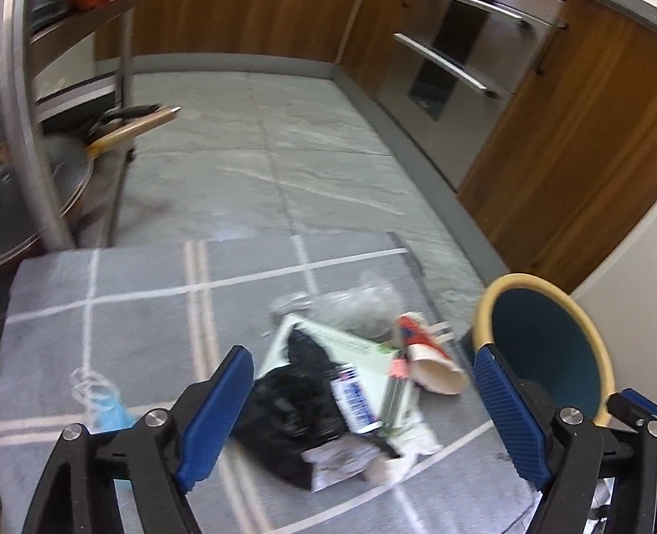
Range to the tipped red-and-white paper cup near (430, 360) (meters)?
0.267 m
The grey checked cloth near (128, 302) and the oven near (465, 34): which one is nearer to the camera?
The grey checked cloth
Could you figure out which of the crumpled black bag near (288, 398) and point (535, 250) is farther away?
Point (535, 250)
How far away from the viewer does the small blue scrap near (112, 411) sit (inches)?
7.5 in
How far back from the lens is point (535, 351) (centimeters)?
46.3 cm
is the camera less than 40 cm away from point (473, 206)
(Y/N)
N
